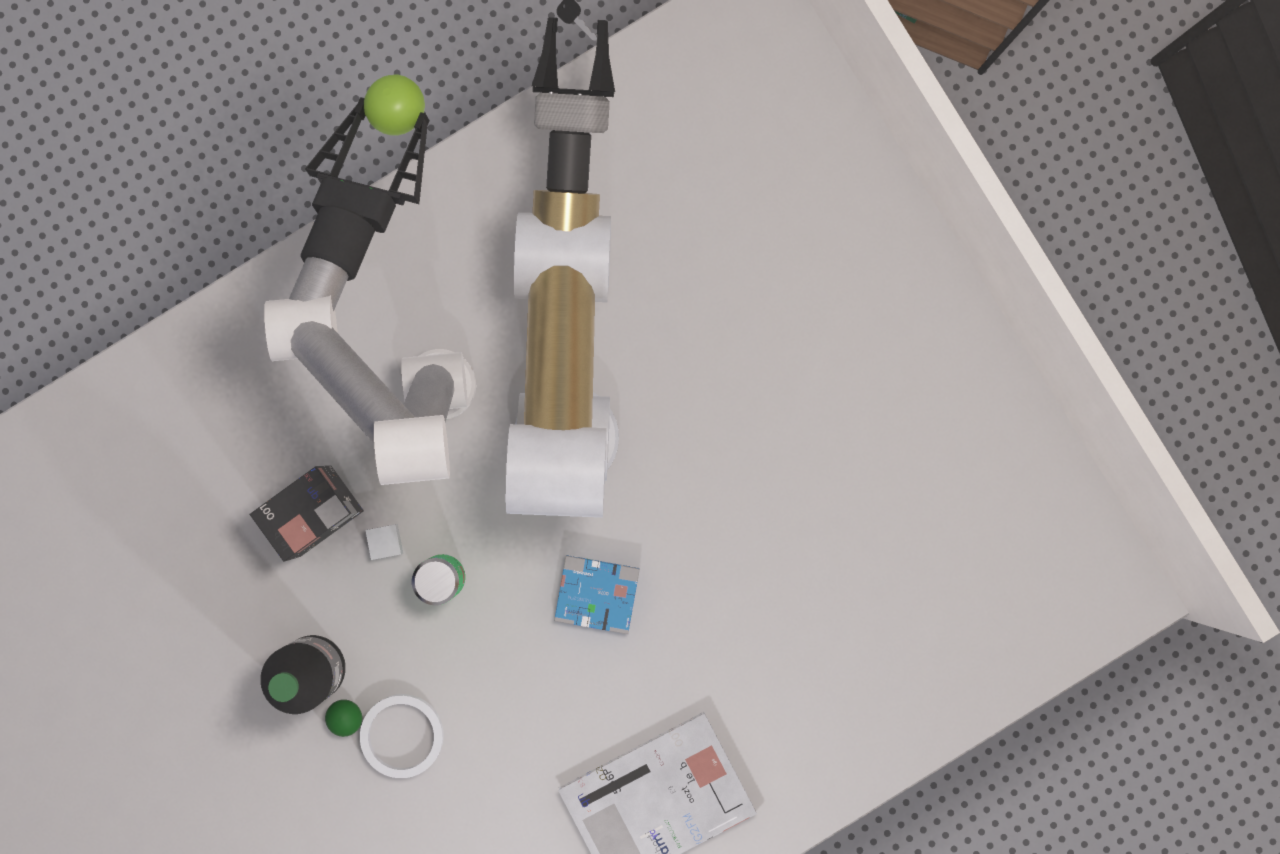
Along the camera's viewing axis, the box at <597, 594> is 3.53 metres out.
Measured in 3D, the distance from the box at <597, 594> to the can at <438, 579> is 0.21 metres.
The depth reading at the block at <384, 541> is 3.53 metres.
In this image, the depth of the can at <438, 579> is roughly 3.43 metres.
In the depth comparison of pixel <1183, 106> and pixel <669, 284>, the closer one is pixel <669, 284>.
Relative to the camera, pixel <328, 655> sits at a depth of 3.44 metres.
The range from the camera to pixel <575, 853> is 3.56 metres.
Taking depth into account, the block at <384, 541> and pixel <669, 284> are 0.44 metres apart.
